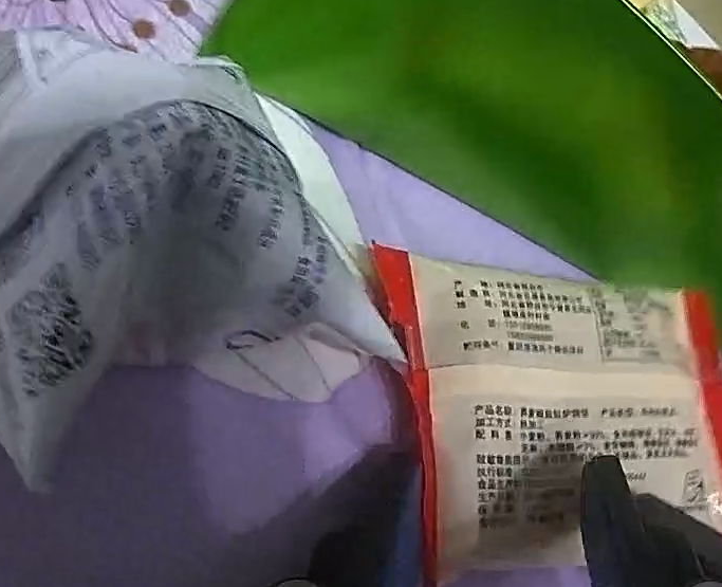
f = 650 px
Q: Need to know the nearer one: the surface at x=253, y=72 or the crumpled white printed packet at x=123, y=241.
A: The crumpled white printed packet at x=123, y=241 is nearer.
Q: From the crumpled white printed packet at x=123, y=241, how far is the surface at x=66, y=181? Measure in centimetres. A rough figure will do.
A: Close to 1 centimetre.
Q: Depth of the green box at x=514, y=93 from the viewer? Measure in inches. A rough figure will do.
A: It's about 5 inches away.
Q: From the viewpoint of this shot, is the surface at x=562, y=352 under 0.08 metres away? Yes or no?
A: no
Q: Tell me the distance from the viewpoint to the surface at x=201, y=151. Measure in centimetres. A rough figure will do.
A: That's 8 centimetres.
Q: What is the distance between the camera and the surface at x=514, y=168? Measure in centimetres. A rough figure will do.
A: 16 centimetres.
